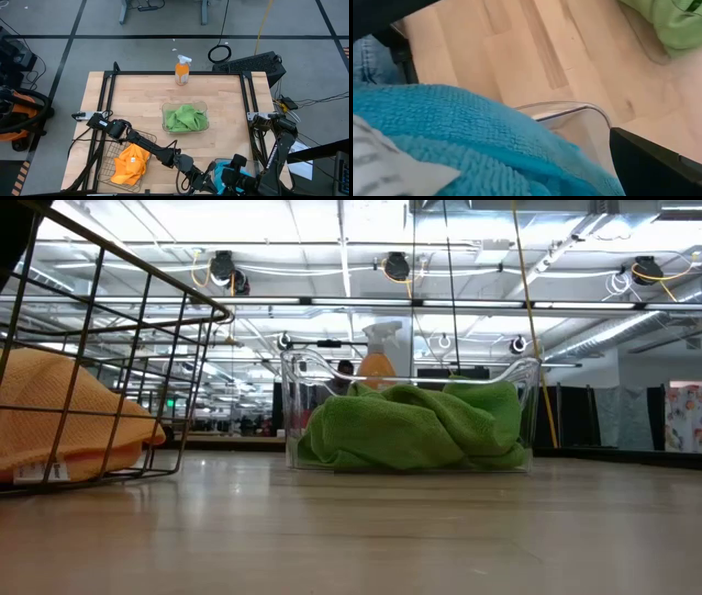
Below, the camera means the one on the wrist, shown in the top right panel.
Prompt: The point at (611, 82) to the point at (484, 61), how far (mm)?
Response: around 181 mm

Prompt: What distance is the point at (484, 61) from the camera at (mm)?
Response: around 292 mm

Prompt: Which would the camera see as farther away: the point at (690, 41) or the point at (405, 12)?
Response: the point at (690, 41)

